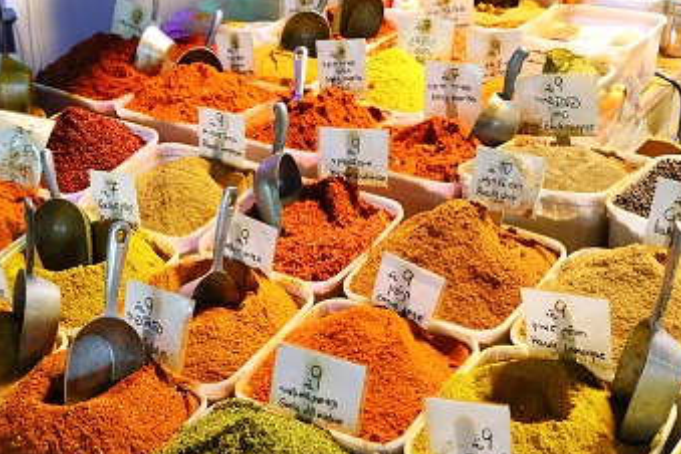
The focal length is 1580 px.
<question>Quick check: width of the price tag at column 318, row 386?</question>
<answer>roughly 0.3 feet</answer>
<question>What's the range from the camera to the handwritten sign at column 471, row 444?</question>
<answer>Maybe 5.4 feet.</answer>
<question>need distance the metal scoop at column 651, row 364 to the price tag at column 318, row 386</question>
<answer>About 1.2 feet.</answer>
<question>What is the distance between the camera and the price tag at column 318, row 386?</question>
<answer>Maybe 5.8 feet.</answer>
